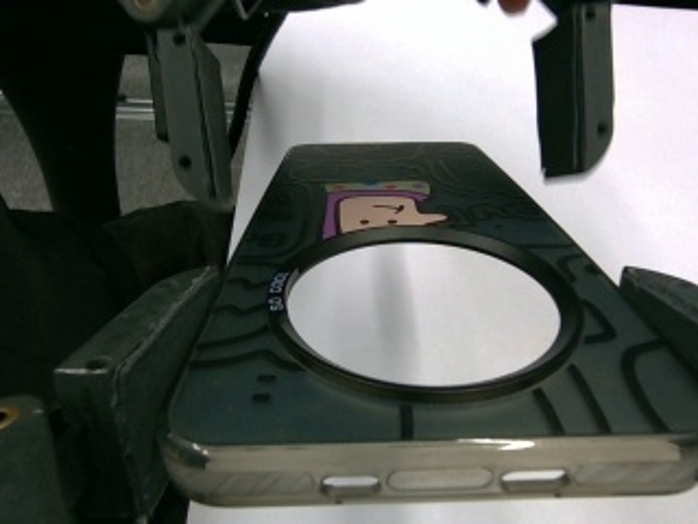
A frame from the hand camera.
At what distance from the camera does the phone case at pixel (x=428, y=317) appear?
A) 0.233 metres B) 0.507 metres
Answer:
A
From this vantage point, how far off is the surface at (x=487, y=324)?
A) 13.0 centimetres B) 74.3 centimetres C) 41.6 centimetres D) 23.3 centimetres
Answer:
D
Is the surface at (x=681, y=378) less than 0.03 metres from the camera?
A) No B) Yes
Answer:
A
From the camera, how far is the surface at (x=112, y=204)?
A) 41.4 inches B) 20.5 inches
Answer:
B
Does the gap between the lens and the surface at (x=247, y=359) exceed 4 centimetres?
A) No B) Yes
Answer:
B
